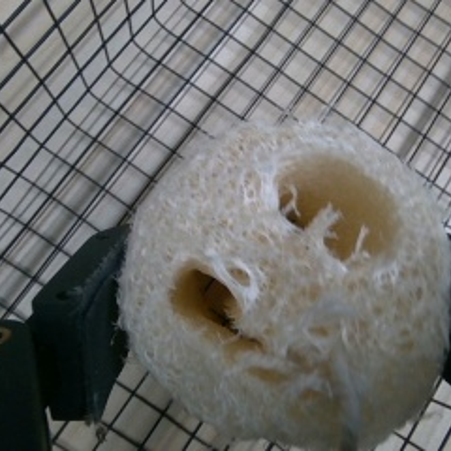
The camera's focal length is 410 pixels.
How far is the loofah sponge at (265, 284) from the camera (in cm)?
7.0
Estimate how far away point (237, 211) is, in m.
0.068
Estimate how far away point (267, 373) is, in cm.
6.2
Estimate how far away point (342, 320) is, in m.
0.063
